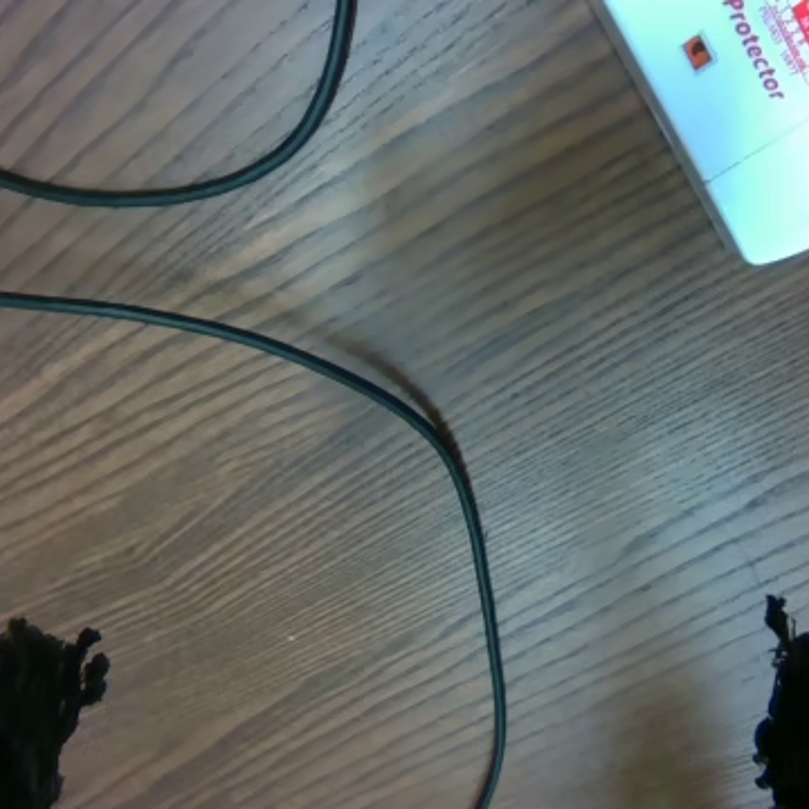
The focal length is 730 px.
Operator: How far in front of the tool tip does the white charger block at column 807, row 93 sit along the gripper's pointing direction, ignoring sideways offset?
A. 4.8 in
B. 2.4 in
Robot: A. 4.8 in
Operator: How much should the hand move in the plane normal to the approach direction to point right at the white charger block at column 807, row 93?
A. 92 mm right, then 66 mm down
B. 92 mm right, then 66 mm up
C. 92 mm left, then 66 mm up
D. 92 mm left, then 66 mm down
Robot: B. 92 mm right, then 66 mm up
